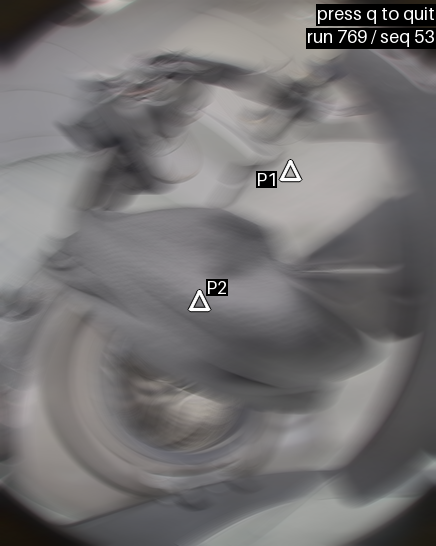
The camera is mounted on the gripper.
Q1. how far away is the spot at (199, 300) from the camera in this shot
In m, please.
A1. 0.07

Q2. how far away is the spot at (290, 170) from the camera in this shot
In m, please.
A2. 1.08

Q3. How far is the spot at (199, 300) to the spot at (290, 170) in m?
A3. 1.54

